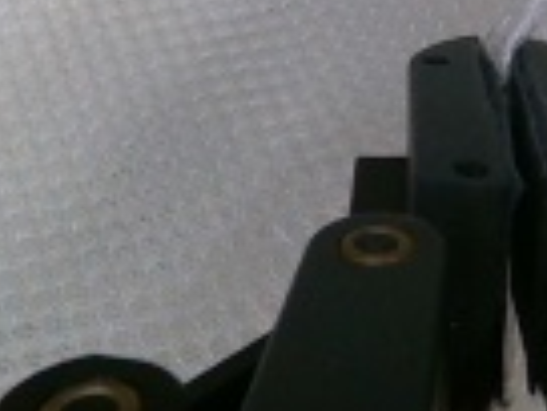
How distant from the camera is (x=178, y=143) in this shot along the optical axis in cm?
14.0

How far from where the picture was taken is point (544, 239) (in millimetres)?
78

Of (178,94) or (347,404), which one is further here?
(178,94)

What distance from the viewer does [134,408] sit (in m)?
0.066

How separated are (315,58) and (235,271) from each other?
3.7 centimetres

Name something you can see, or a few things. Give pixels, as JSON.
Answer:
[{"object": "mesh", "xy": [82, 34]}]

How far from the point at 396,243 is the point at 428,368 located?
0.016 m

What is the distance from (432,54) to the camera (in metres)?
0.101

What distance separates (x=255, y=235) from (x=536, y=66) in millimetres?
53

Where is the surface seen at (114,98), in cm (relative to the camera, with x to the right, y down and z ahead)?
(-2.5, -1.7, 14.5)

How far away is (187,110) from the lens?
0.142 meters

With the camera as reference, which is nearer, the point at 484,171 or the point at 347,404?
the point at 347,404

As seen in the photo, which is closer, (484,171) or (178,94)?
(484,171)

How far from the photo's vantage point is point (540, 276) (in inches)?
3.12

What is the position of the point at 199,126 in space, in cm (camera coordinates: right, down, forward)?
(-1.1, -1.2, 14.0)

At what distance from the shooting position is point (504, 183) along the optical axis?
0.079 m

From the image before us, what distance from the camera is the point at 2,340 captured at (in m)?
0.130

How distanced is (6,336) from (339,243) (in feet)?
0.229
